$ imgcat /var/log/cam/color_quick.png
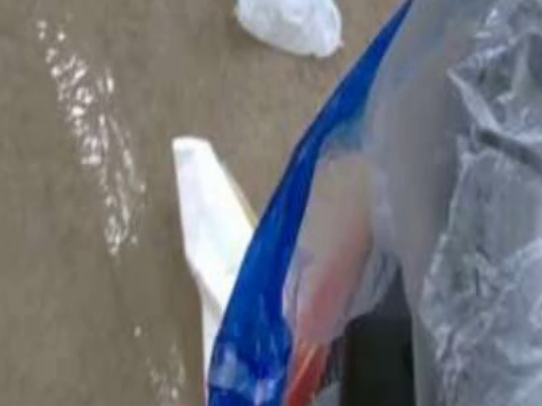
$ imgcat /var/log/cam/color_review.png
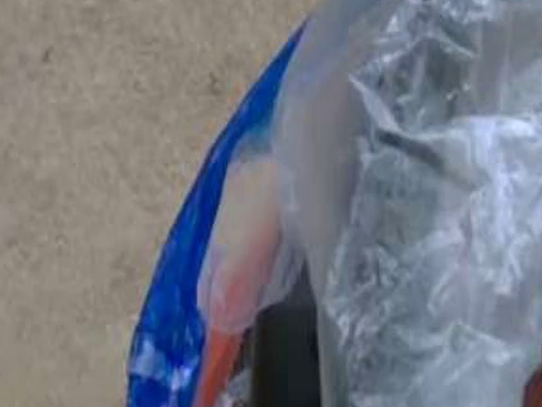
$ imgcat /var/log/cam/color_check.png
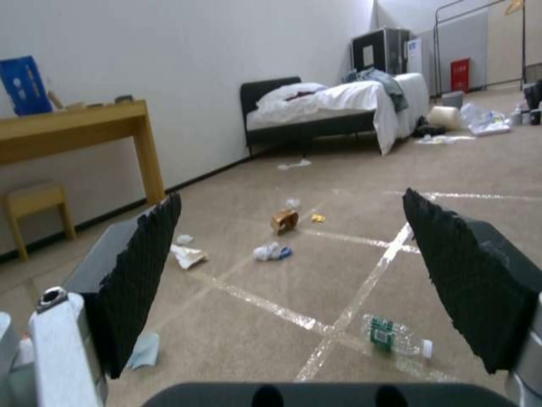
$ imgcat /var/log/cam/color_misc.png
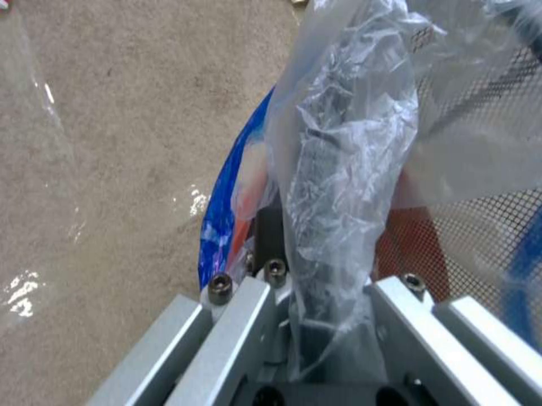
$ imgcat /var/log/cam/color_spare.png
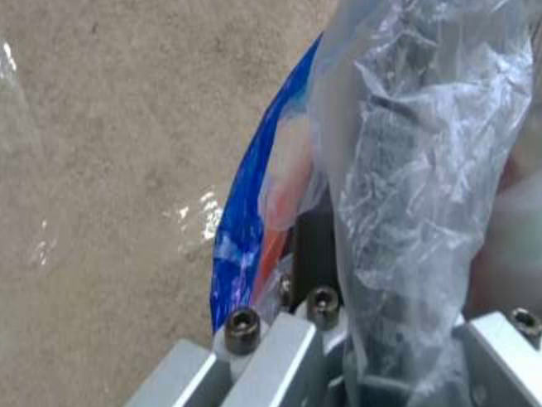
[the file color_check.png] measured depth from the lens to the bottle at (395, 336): 741 millimeters
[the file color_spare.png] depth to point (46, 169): 436 millimeters
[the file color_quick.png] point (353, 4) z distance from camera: 674 millimeters
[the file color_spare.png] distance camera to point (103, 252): 427 millimeters
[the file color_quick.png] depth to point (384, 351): 114 millimeters
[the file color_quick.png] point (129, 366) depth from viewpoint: 471 millimeters
